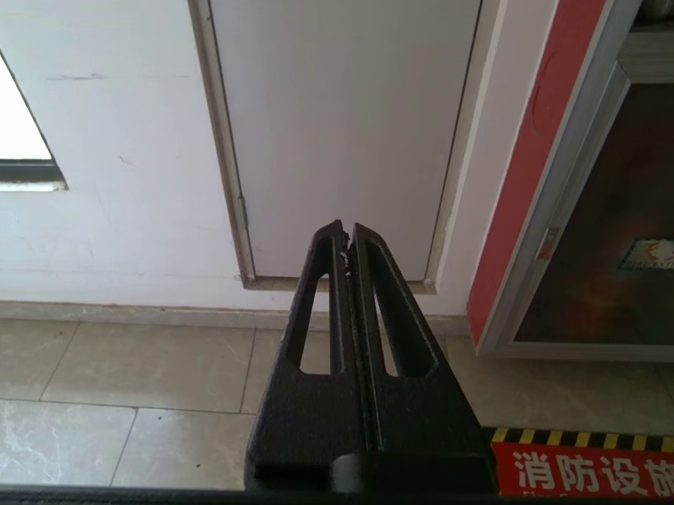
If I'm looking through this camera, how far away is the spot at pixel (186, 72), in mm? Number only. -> 905
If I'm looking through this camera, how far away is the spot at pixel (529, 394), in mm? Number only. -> 1313
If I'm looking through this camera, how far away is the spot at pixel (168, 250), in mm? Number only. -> 1251
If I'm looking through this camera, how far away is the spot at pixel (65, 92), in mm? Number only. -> 936
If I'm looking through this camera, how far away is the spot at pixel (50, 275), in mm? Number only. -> 1344
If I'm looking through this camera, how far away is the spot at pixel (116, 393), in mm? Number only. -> 1292
